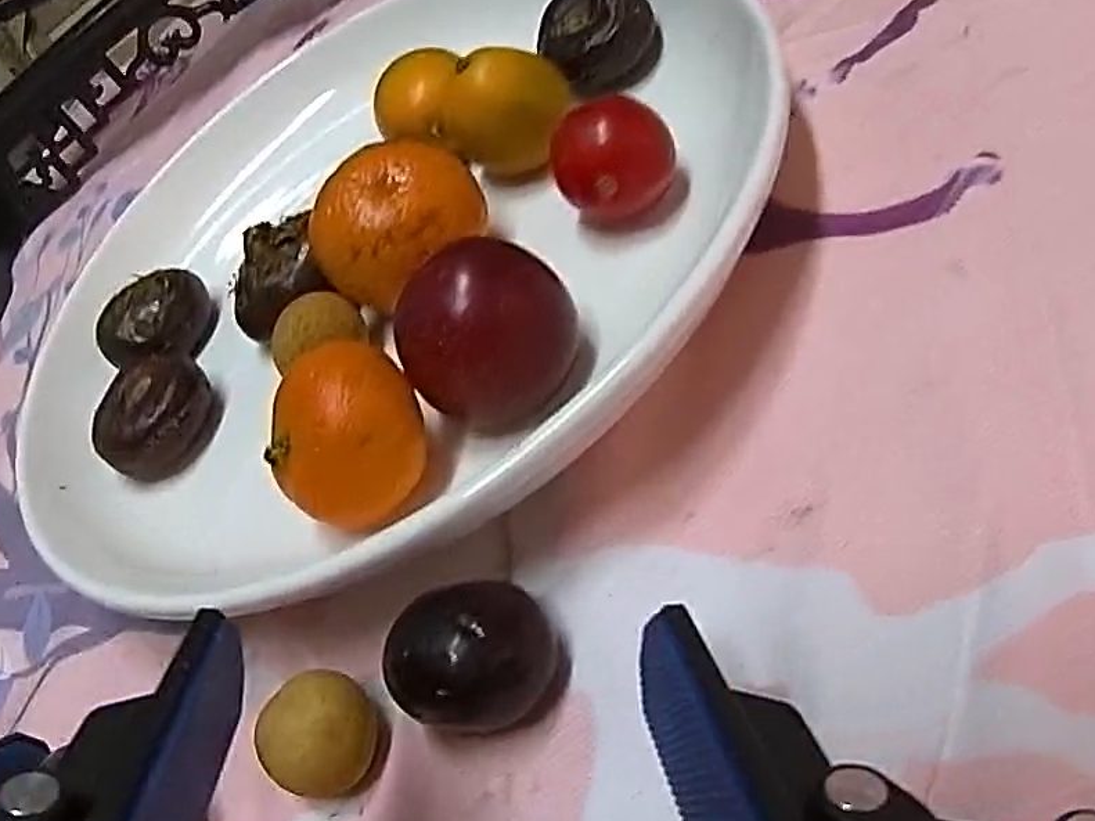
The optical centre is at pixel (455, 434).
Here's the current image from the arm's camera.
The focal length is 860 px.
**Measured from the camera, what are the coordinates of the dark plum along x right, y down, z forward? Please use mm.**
(4, 41, 139)

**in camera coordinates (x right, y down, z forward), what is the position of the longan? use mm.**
(-24, 61, 152)

